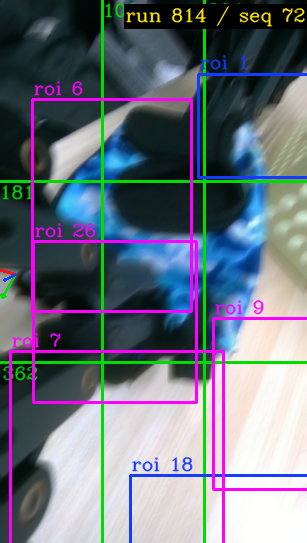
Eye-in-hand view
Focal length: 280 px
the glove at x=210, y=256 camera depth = 0.10 meters
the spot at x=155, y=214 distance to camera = 0.13 meters
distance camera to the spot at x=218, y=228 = 0.10 meters
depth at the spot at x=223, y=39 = 0.12 meters
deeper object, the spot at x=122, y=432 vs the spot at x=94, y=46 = the spot at x=94, y=46
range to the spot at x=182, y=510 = 0.13 meters
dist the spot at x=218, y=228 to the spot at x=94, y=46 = 1.36 meters
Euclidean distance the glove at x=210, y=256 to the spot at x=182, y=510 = 0.12 meters
